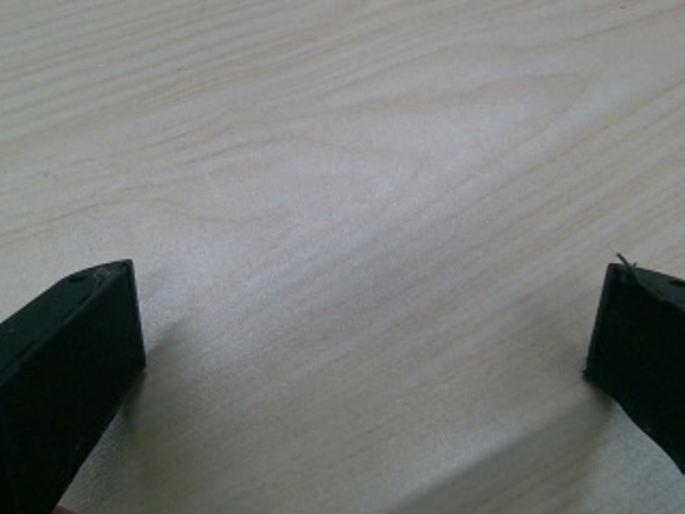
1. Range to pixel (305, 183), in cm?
11.9 cm
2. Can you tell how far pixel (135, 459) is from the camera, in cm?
9.0 cm
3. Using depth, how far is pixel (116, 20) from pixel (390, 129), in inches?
3.8 in
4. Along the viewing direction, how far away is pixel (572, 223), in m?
0.115 m
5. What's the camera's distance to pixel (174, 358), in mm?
98 mm
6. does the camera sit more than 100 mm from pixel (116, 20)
yes
